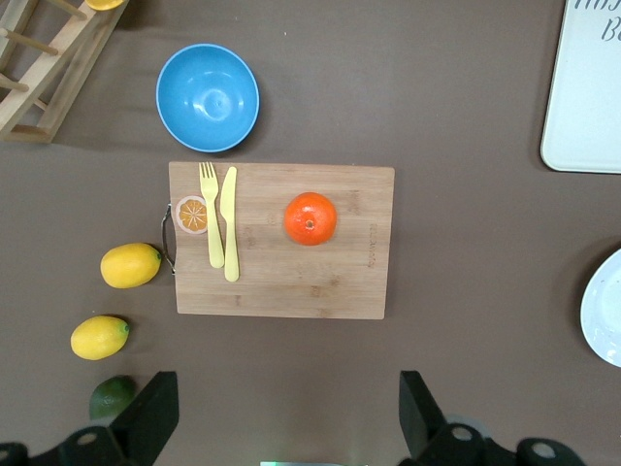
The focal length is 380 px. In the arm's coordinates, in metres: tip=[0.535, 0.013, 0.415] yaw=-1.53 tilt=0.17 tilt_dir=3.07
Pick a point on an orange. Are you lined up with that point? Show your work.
Orange: pixel (311, 213)
Spot straight below the gripper: (310, 217)
Offset right in the picture: about 0.002 m
Offset up in the picture: about 0.006 m
Picture right, in the arm's axes = (cos(yaw), sin(yaw)) = (cos(-1.53), sin(-1.53)) = (0.041, -0.999)
Picture up, in the arm's axes = (-sin(yaw), cos(yaw)) = (0.999, 0.041)
Move = offset right * picture right + offset up * picture up = 0.002 * (0.041, -0.999) + 0.006 * (0.999, 0.041) = (0.006, -0.002) m
Target = tip + move = (0.535, 0.013) + (0.006, -0.002) = (0.541, 0.011) m
Length of the move = sqrt(0.006^2 + (-0.002)^2) = 0.006 m
Lined up (within 0.02 m)? 0.006 < 0.02, so yes
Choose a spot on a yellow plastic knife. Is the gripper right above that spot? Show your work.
Yellow plastic knife: pixel (227, 198)
Spot straight below the gripper: (310, 217)
Offset right in the picture: about -0.122 m
Offset up in the picture: about 0.020 m
Picture right, in the arm's axes = (cos(yaw), sin(yaw)) = (cos(-1.53), sin(-1.53)) = (0.041, -0.999)
Picture up, in the arm's axes = (-sin(yaw), cos(yaw)) = (0.999, 0.041)
Move = offset right * picture right + offset up * picture up = -0.122 * (0.041, -0.999) + 0.020 * (0.999, 0.041) = (0.015, 0.123) m
Target = tip + move = (0.535, 0.013) + (0.015, 0.123) = (0.550, 0.136) m
Length of the move = sqrt(0.015^2 + 0.123^2) = 0.124 m
Lined up (within 0.02 m)? 0.124 >= 0.02, so no
